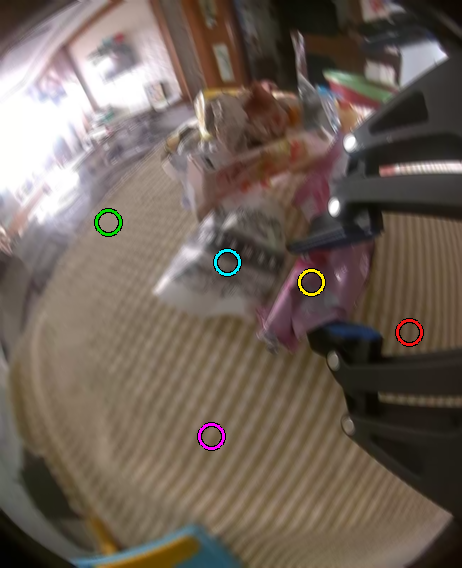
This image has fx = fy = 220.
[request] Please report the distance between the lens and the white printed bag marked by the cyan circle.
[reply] Roughly 12.1 cm.
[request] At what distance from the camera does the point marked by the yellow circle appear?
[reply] Roughly 9.9 cm.
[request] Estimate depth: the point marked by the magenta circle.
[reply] Roughly 11.0 cm.
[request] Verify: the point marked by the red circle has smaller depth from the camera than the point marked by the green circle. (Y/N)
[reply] Y.
